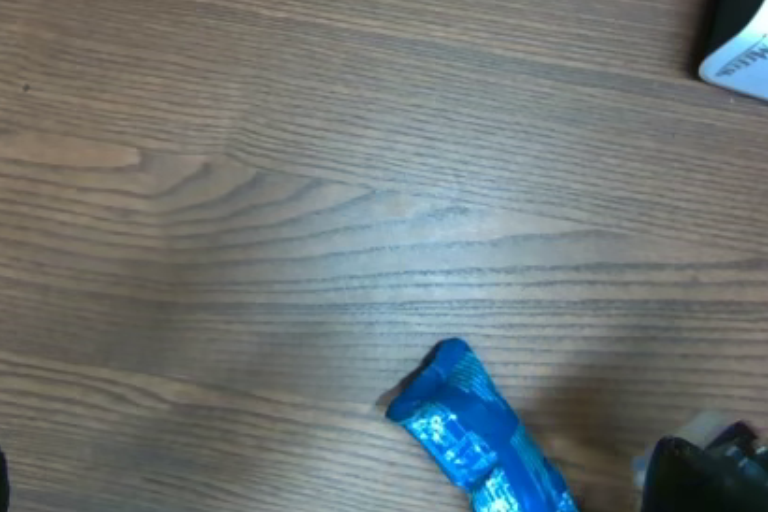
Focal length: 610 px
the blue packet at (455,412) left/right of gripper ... right
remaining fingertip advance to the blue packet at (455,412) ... 0.174m
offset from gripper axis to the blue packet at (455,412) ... right 0.070m, down 0.137m
